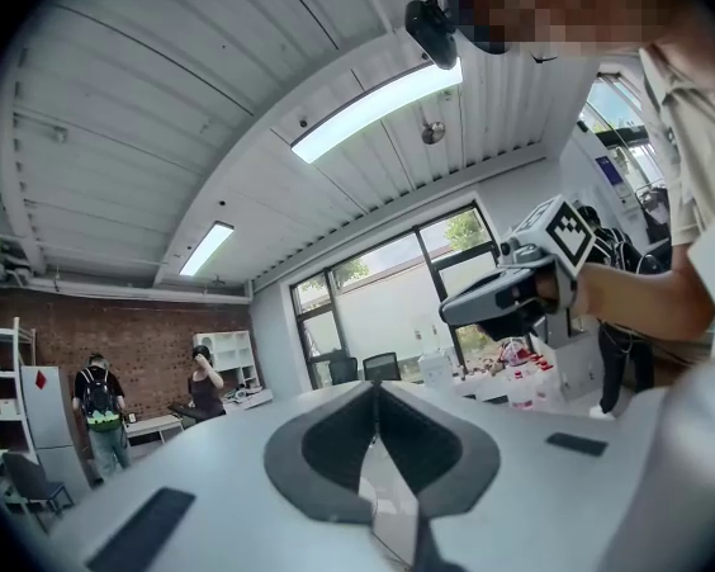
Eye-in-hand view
- the camera and the point at (344, 370) less than 20 feet apart? True or false?
- true
- is the point at (256, 154) further away than 3 feet from cam
True or false?
- true
- What depth does the camera see the point at (487, 358) at in feet?
- It's about 6.8 feet away.
- Which of these is closer to the viewer: the point at (436, 241) or the point at (512, 292)?
- The closer one is the point at (512, 292).
